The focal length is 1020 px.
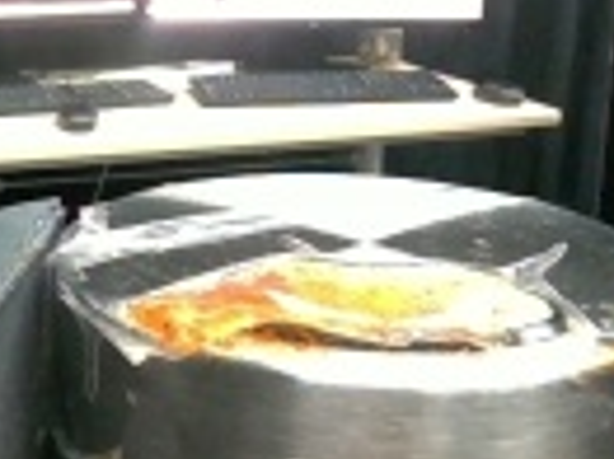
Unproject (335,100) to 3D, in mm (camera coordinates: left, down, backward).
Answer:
(-47, -232, -1842)

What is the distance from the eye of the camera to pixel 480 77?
240.3cm

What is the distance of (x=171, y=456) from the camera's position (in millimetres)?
72

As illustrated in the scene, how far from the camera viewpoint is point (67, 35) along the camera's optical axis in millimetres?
2046

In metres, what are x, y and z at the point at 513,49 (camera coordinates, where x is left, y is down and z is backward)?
(-0.487, -0.430, -2.459)

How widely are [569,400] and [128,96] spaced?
1788mm

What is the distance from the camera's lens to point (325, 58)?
2222 mm

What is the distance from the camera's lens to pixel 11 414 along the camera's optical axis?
81mm

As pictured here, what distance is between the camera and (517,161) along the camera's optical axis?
7.860ft

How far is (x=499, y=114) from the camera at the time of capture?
1.78m

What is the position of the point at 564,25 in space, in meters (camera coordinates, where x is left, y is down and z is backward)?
(-0.619, -0.494, -2.502)

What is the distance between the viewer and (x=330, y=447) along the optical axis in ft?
0.22

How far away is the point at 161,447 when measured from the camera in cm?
7.2
